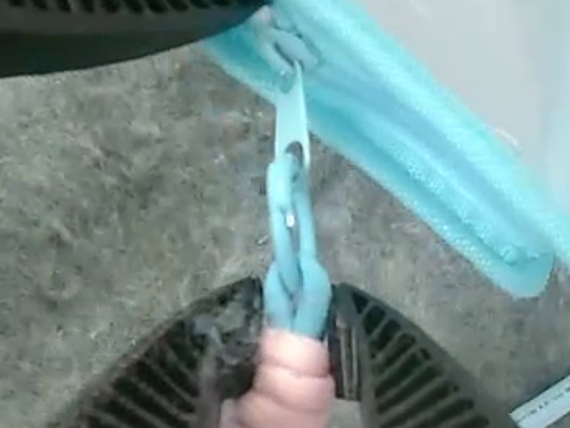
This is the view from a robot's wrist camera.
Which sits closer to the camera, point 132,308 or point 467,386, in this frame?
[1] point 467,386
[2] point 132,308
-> [1] point 467,386
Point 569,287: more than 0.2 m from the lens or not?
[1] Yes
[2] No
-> [1] Yes
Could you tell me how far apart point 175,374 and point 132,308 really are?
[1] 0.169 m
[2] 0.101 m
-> [1] 0.169 m
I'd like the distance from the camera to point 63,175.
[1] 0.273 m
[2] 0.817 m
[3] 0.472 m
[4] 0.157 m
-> [1] 0.273 m
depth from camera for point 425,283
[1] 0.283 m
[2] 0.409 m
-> [1] 0.283 m
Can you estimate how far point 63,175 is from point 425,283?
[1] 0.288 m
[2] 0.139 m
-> [2] 0.139 m
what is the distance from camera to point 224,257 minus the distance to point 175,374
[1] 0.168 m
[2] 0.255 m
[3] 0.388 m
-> [1] 0.168 m
